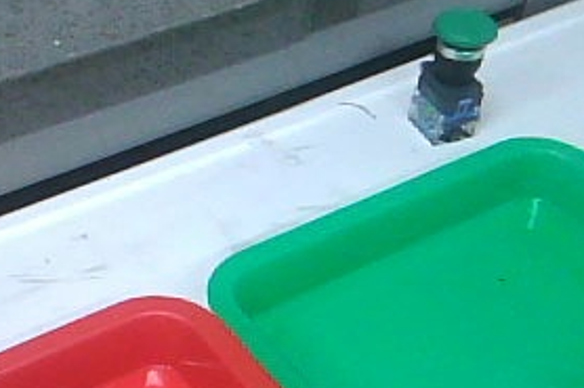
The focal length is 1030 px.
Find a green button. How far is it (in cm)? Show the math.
Position in the image: (463, 28)
Edges: (435, 29), (496, 29)
Size in the image = 496 − 435 = 61 px
Real size ≈ 3.7 cm
Depth = focal length × real size ÷ size in the image = 1030 × 3.7 ÷ 61 = 62.5 cm
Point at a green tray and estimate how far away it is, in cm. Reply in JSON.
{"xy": [515, 338], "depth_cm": 54.6}
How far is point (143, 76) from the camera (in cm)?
59.9
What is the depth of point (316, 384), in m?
0.523
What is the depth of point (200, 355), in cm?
50.7
